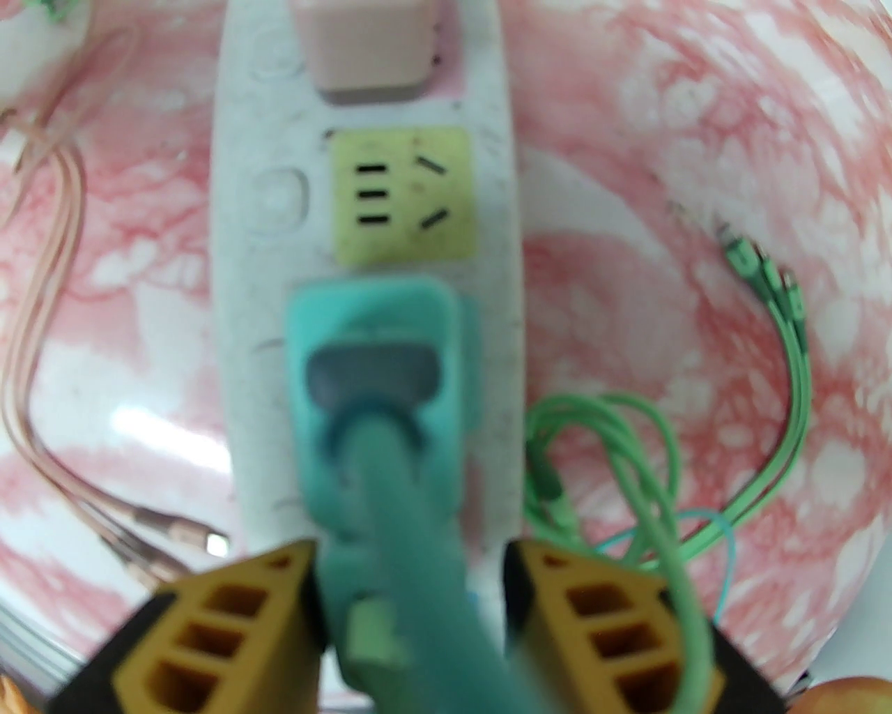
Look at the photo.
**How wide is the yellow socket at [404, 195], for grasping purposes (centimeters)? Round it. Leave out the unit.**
3

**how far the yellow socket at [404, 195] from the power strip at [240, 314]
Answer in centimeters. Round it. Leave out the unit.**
5

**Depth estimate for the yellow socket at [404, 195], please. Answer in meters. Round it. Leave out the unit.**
0.11

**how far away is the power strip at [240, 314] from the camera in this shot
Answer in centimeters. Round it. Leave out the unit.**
11

